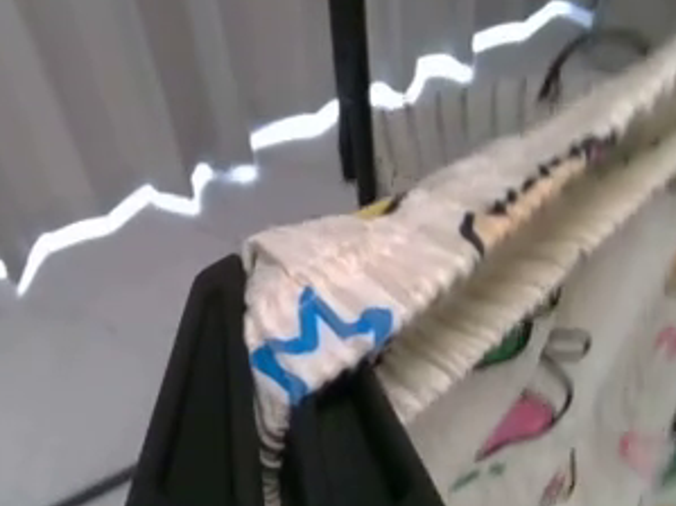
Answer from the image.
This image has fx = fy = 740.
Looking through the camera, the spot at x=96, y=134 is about 1.46 metres away.
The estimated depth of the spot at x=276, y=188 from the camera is 1.62 metres.
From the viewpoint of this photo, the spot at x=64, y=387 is 1.25 metres away.
